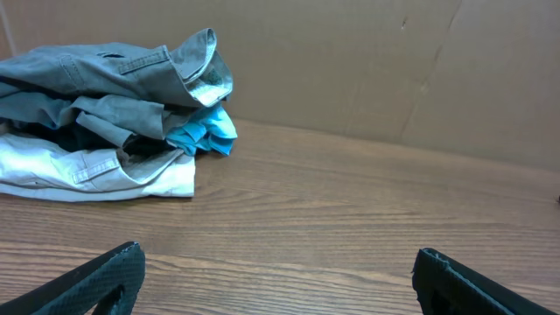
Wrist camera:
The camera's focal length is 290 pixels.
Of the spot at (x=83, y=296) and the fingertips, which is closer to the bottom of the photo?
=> The spot at (x=83, y=296) is nearer the bottom of the photo than the fingertips.
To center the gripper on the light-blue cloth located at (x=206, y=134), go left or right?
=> It's left for the light-blue cloth located at (x=206, y=134).
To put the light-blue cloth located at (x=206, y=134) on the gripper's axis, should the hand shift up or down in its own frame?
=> Move the gripper down.
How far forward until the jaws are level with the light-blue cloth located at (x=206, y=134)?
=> 13.4 inches.
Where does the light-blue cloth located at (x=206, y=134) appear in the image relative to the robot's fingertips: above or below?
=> The light-blue cloth located at (x=206, y=134) appears above the robot's fingertips in the image.
